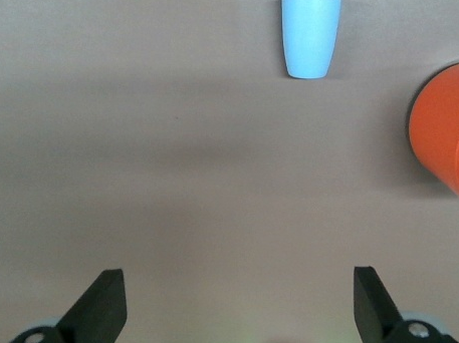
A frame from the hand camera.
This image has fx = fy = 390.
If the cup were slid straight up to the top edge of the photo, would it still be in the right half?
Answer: Yes.
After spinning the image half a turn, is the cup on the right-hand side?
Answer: No.
